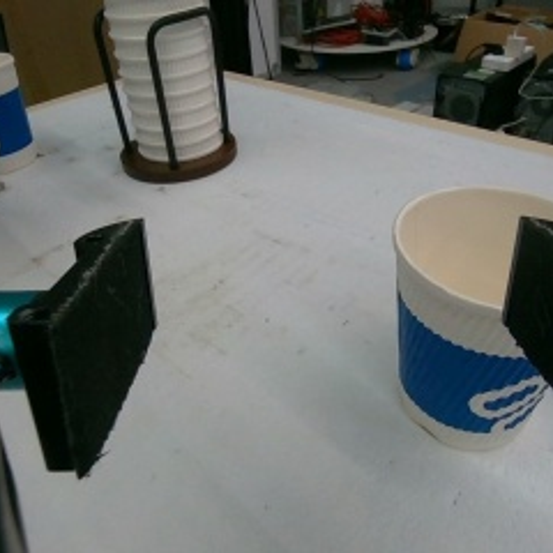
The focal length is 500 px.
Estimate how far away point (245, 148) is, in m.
0.48
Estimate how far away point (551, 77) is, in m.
1.53
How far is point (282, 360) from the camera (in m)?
0.26
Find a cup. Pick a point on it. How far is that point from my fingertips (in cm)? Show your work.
Where the fingertips would meet: at (330, 313), depth ≈ 11.2 cm
Cup: at (471, 383), depth ≈ 18.0 cm
Forward = object depth − fingertip depth = 18.0 − 11.2 = 6.8 cm
Right of the fingertips ≈ 5.6 cm
Down from the fingertips ≈ 3.0 cm
Distance = √(forward² + right² + down²) = √(6.8² + 5.6² + 3.0²) = 9.3 cm
